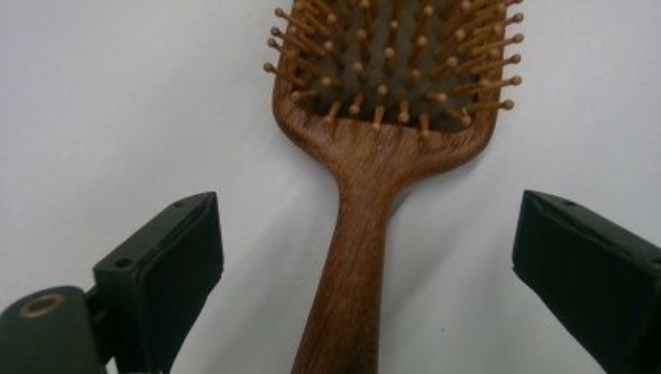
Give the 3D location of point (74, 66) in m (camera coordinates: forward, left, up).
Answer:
(0.151, 0.116, 0.055)

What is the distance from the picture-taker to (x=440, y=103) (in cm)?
12.0

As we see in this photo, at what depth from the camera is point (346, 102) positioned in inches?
4.79

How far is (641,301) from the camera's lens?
2.34 inches

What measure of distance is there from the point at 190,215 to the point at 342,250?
52mm

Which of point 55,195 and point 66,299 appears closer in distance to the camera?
point 66,299

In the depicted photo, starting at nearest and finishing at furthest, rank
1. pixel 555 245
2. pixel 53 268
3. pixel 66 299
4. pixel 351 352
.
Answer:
pixel 66 299
pixel 555 245
pixel 351 352
pixel 53 268

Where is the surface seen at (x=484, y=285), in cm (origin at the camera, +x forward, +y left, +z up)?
(12.2, -5.6, -3.6)

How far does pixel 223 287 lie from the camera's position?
126mm

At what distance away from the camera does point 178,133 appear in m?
0.141

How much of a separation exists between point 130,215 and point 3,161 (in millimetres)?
63

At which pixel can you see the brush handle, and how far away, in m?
(354, 265), 0.110 m

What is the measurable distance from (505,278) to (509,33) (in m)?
0.101

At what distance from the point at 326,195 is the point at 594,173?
10.3 cm

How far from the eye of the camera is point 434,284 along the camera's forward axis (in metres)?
0.123

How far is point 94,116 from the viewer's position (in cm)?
14.5

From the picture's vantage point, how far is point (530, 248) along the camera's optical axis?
0.086m

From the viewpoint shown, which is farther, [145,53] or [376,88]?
[145,53]
